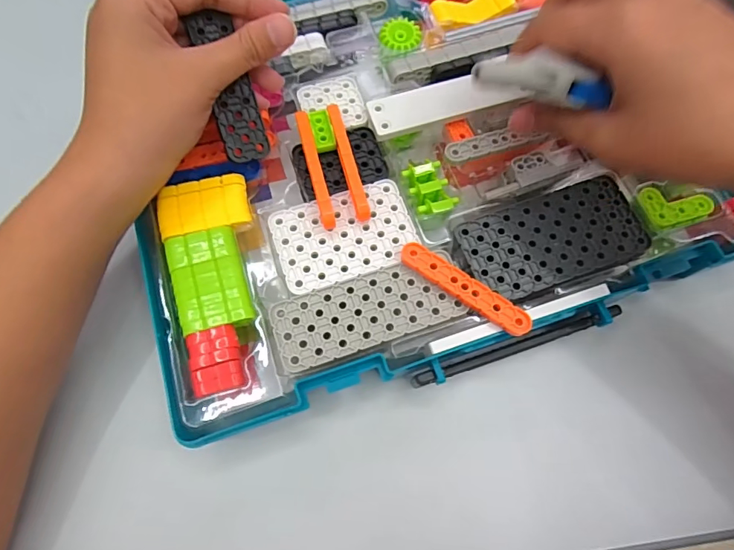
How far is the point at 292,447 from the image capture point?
9.95 inches

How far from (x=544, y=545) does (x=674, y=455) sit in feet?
0.296

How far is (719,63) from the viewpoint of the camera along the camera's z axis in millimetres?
166

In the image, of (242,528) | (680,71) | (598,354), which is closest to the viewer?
(680,71)

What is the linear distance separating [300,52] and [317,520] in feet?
0.904

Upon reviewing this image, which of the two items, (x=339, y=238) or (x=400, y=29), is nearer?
(x=339, y=238)

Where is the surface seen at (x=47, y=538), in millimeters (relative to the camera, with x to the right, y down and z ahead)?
(-166, 137, 234)

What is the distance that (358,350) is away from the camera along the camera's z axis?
23.0 centimetres

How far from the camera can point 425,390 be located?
10.39 inches

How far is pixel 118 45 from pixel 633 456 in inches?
13.12

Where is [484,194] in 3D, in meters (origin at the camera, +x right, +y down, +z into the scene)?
(0.068, -0.047, 0.264)

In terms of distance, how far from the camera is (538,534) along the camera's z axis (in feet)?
0.786

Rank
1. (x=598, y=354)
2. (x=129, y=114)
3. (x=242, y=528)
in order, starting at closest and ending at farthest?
(x=129, y=114)
(x=242, y=528)
(x=598, y=354)

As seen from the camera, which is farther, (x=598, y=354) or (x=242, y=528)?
(x=598, y=354)

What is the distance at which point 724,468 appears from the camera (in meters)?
0.255

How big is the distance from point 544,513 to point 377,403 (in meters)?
0.104

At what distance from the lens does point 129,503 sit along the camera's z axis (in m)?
0.241

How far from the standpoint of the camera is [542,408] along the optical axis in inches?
10.24

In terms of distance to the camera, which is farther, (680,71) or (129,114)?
(129,114)

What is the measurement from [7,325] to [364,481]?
0.620 feet

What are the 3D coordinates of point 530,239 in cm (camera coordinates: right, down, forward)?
(9.0, -1.9, 25.2)

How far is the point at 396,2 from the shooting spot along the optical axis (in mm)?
302

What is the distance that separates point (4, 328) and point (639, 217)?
1.053 feet
